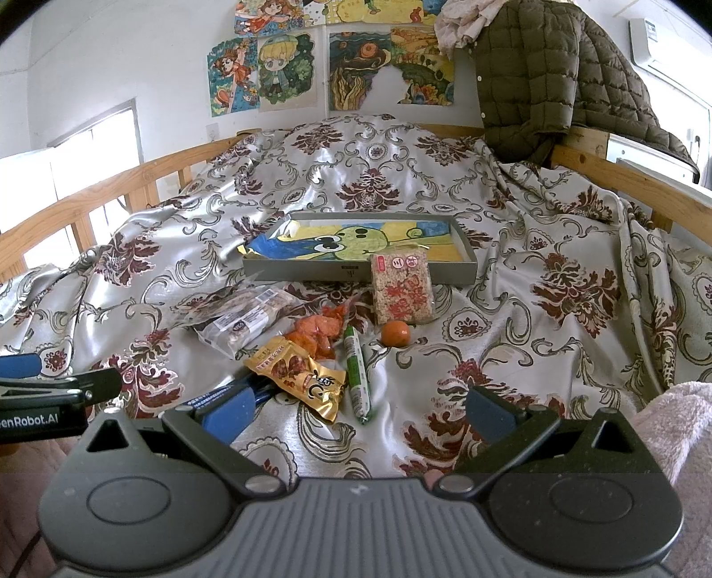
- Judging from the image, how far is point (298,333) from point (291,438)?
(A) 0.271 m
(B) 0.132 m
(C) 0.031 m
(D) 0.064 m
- (B)
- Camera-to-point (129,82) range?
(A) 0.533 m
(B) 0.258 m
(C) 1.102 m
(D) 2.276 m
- (C)
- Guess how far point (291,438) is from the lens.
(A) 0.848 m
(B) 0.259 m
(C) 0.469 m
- (B)
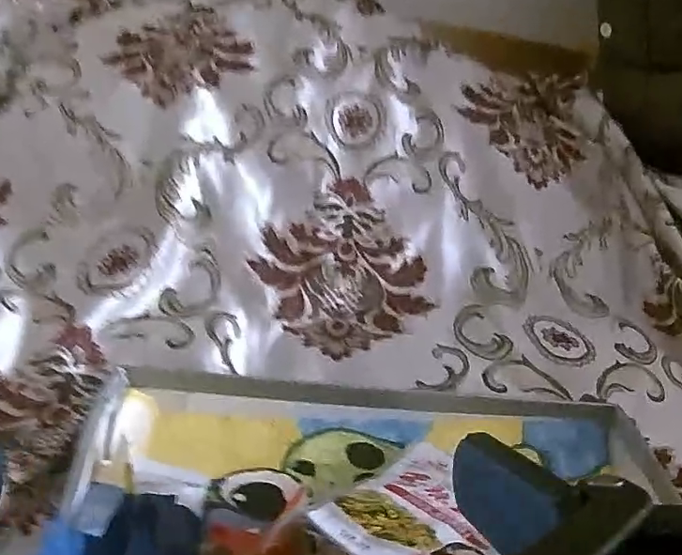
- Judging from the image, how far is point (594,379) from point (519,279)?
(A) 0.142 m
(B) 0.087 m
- (A)
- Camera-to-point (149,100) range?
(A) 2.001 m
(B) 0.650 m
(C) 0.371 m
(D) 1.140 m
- (B)
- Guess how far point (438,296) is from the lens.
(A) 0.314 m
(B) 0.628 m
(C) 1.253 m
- (B)
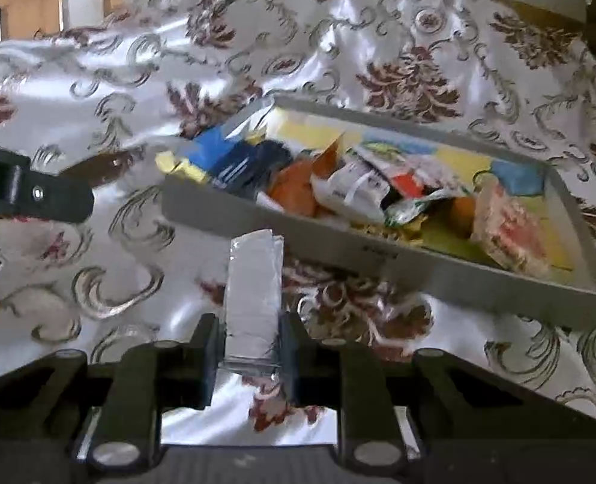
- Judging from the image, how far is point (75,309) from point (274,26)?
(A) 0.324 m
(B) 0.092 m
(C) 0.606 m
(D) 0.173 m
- (C)
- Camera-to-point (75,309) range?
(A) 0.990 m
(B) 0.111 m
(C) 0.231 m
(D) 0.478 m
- (C)
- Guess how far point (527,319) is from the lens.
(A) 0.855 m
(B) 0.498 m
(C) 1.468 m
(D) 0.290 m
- (D)
